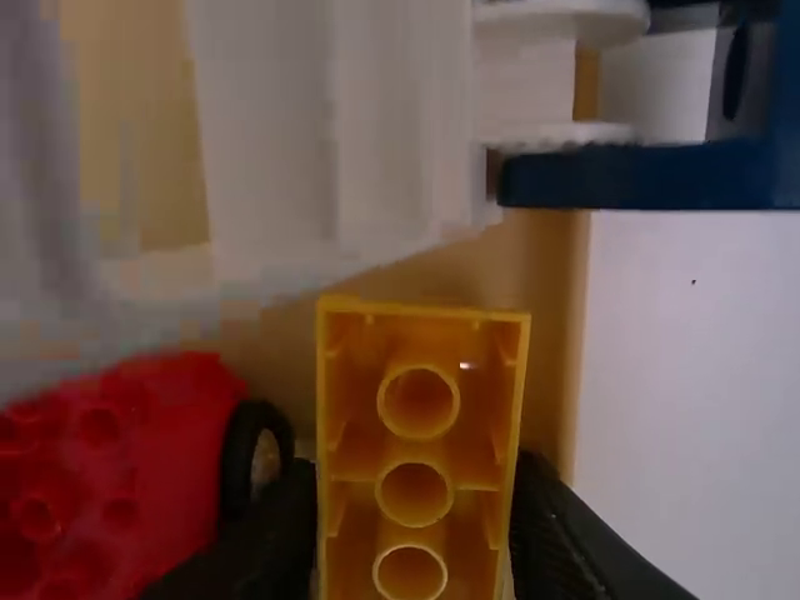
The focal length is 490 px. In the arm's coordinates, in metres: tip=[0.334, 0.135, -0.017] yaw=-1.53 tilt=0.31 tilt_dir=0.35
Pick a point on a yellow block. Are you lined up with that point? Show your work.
Yellow block: at (419, 431)
Going straight down, the gripper lands at: (413, 481)
Gap right in the picture ≈ 0.002 m
Gap up in the picture ≈ 0.017 m
Picture right, in the arm's axes = (cos(yaw), sin(yaw)) = (cos(-1.53), sin(-1.53)) = (0.041, -0.999)
Picture up, in the arm's axes = (-sin(yaw), cos(yaw)) = (0.999, 0.041)
Move = gap right × picture right + gap up × picture up = 0.002 × (0.041, -0.999) + 0.017 × (0.999, 0.041) = (0.017, -0.001) m
Target = tip + move = (0.334, 0.135) + (0.017, -0.001) = (0.351, 0.134) m
Length of the move = √(0.017² + (-0.001)²) = 0.017 m
Lined up (within 0.02 m)? 0.017 < 0.02, so yes
